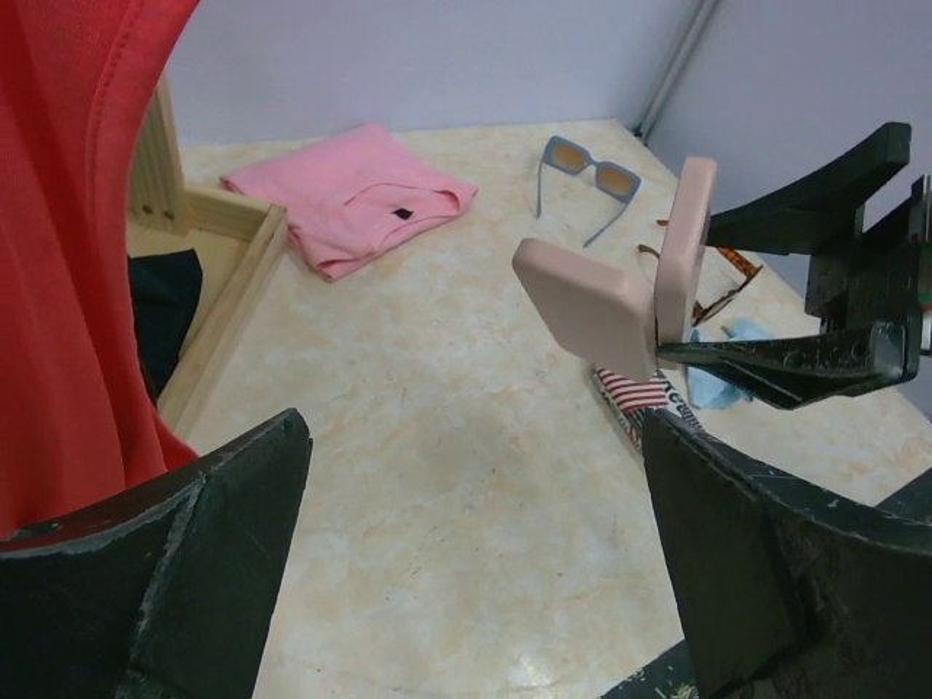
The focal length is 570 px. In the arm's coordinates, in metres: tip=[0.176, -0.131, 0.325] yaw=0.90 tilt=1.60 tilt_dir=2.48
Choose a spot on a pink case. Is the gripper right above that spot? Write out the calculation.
Pink case: at (597, 306)
Going straight down, the gripper lands at: (371, 680)
Offset right in the picture ≈ 0.066 m
Offset up in the picture ≈ 0.106 m
Picture right, in the arm's axes = (cos(yaw), sin(yaw)) = (cos(0.90), sin(0.90)) = (0.622, 0.783)
Picture up, in the arm's axes = (-sin(yaw), cos(yaw)) = (-0.783, 0.622)
Move = offset right · picture right + offset up · picture up = 0.066 · (0.622, 0.783) + 0.106 · (-0.783, 0.622) = (-0.042, 0.118) m
Target = tip + move = (0.176, -0.131) + (-0.042, 0.118) = (0.134, -0.013) m
Distance to move = √((-0.042)² + 0.118²) = 0.125 m
Lined up (within 0.02 m)? 0.125 ≥ 0.02, so no
